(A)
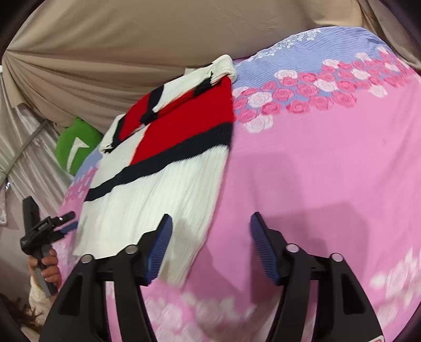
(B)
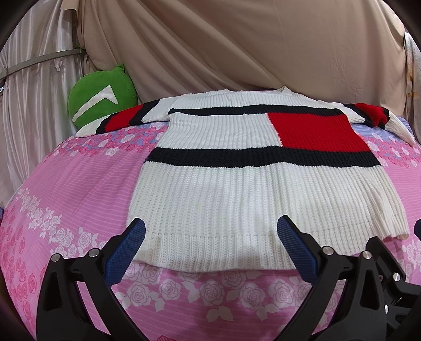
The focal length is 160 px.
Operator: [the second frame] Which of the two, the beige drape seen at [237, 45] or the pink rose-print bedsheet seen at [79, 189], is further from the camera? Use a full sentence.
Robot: Given the beige drape seen at [237, 45] and the pink rose-print bedsheet seen at [79, 189], the farther one from the lens is the beige drape.
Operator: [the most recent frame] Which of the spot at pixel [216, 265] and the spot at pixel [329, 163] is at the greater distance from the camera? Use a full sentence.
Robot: Comparing the spot at pixel [329, 163] and the spot at pixel [216, 265], the more distant object is the spot at pixel [329, 163].
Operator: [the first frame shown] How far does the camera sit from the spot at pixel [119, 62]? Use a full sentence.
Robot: The spot at pixel [119, 62] appears at a camera distance of 39.5 centimeters.
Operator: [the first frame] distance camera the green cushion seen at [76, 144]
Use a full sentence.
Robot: The green cushion seen at [76, 144] appears at a camera distance of 66.5 centimeters.
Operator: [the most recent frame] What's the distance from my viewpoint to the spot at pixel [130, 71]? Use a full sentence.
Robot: The spot at pixel [130, 71] has a depth from the camera of 51.9 centimeters.
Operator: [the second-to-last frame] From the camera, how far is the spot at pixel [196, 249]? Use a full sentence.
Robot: The estimated depth of the spot at pixel [196, 249] from the camera is 13.7 centimeters.
